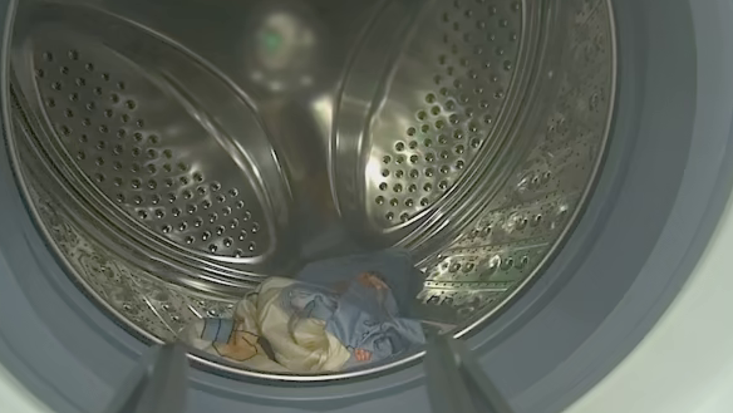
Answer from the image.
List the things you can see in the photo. A shiny metal drum with holes, a grey rim around its opening, some crumpled blue and cream fabric, and two dark gripper fingers.
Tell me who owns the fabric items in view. I can't tell who owns them from a photo.
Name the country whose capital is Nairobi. Nairobi is the capital of Kenya.
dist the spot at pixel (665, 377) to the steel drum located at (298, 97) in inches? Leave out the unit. 15.2
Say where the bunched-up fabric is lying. At the bottom of the metal drum
